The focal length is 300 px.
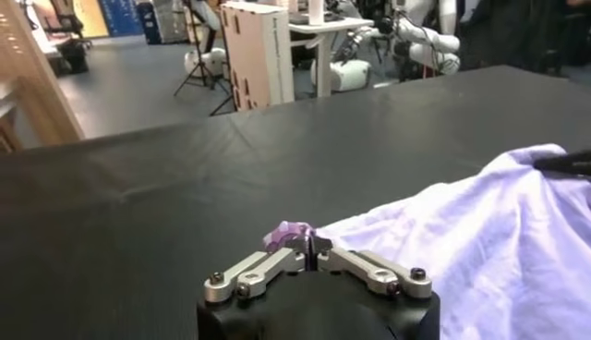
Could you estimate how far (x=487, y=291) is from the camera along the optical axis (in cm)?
25.0

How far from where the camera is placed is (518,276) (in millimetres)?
256

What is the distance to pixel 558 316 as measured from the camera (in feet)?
0.781

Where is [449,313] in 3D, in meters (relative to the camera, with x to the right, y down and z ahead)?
(0.121, 0.113, 0.240)

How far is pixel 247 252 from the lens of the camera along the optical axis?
0.300m

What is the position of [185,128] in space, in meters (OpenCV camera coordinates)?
(-0.202, -0.076, 0.547)

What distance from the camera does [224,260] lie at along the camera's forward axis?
293 mm

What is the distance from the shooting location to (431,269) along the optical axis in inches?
9.97

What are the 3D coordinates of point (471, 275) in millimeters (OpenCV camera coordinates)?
(148, 89, 256)

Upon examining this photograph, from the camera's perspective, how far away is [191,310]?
0.248 meters

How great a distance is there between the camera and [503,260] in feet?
0.864

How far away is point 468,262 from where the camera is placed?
0.848ft
